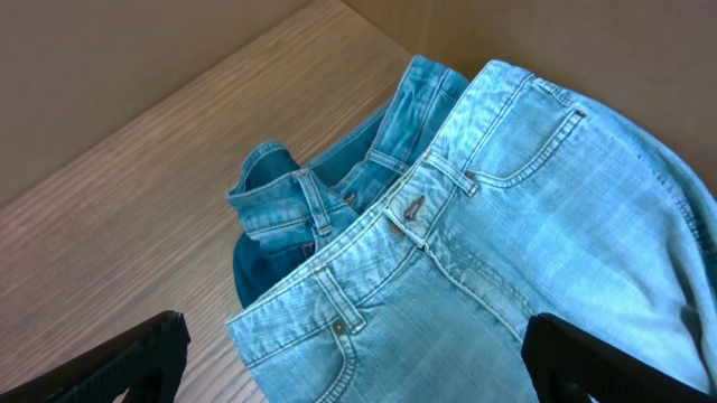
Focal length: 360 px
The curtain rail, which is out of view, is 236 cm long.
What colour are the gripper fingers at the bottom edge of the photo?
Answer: Black
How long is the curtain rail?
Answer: The curtain rail is 236 cm long.
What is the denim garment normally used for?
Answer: Wearing on the body
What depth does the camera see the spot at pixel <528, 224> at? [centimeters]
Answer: 28.6 centimeters
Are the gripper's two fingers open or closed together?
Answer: The gripper's fingers are open, with a wide gap between them.
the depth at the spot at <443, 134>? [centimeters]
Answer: 29.1 centimeters
